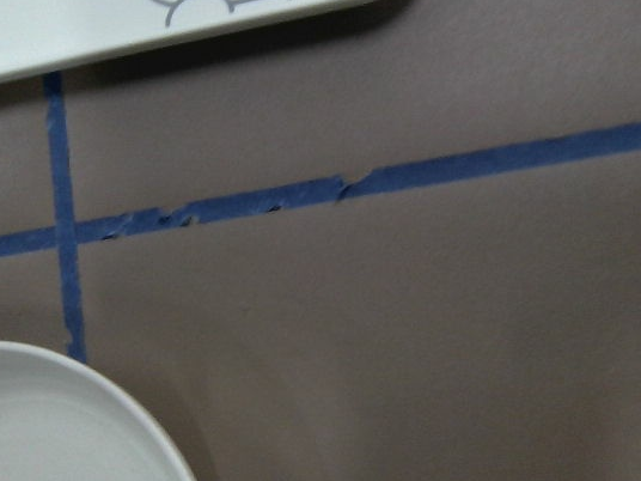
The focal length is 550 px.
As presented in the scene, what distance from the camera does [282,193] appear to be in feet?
0.725

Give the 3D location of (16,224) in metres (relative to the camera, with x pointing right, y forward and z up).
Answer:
(-0.137, 0.249, 0.007)

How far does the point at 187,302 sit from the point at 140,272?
2.5cm

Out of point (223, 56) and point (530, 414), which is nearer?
point (530, 414)

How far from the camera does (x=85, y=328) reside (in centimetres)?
23.8

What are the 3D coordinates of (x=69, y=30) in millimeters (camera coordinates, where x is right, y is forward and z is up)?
(-110, 243, 92)

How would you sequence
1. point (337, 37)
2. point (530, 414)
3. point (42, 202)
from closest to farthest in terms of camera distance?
point (530, 414) < point (337, 37) < point (42, 202)

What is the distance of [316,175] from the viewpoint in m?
0.218

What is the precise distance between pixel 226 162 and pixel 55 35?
99mm

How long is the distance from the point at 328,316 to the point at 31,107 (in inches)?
6.49

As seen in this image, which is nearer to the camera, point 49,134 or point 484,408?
point 484,408

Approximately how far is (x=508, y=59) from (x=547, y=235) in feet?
0.215

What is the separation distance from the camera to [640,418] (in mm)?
187

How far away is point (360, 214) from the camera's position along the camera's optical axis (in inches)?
8.40

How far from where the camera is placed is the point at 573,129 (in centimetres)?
19.7

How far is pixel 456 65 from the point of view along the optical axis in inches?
8.18

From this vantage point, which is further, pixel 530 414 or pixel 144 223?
pixel 144 223

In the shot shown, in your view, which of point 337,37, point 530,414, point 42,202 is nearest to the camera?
point 530,414

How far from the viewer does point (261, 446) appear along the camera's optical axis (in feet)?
0.712

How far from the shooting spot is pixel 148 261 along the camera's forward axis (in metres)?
0.233

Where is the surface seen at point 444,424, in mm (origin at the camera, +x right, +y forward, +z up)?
(45, 202, -67)

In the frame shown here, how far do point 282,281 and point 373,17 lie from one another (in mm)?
109

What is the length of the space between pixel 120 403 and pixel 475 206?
155 mm
